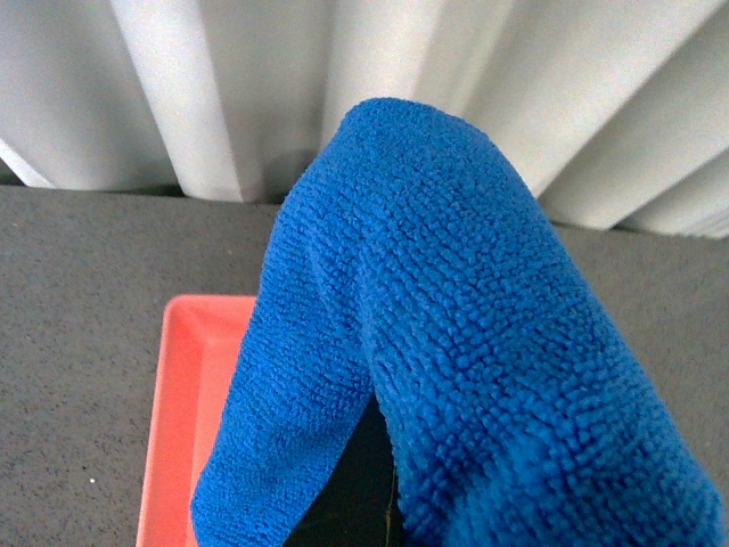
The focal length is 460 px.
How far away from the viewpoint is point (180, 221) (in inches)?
18.87

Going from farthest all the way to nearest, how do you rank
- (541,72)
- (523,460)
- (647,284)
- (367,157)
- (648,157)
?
1. (647,284)
2. (648,157)
3. (541,72)
4. (367,157)
5. (523,460)

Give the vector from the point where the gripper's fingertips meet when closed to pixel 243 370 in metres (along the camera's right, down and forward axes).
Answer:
(-0.039, 0.001, 0.015)

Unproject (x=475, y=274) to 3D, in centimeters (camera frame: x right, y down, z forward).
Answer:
(1.8, -0.1, 7.4)

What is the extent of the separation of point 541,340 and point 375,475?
32 mm

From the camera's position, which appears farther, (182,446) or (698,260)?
(698,260)

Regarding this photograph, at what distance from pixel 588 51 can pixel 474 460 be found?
1.107 feet

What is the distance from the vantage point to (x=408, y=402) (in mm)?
67

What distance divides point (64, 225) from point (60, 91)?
0.480 ft

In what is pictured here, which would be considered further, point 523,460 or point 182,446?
point 182,446

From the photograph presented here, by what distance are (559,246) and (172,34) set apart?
0.960ft

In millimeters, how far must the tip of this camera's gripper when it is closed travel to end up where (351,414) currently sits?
13

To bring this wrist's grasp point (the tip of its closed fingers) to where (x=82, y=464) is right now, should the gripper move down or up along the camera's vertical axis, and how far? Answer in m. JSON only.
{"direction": "down", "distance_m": 0.134}

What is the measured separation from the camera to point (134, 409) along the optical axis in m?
0.401

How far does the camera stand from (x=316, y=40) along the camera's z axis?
35.1cm

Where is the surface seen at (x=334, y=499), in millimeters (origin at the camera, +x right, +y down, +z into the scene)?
(-4, 30, 62)

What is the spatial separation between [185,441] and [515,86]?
39.2 cm

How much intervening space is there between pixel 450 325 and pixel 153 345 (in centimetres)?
41.8

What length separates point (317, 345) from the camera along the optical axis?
100 millimetres

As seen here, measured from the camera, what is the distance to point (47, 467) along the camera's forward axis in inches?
14.74

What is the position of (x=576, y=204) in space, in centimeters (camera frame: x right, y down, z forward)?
(25.2, -8.9, 53.6)

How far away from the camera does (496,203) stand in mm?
86

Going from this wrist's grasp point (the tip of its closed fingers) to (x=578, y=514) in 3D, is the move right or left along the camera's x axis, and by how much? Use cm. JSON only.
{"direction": "right", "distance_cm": 1.9}

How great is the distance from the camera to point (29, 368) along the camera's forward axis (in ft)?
1.317

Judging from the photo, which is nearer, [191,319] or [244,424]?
[244,424]

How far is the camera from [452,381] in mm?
66

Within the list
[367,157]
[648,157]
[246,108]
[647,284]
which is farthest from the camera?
[647,284]
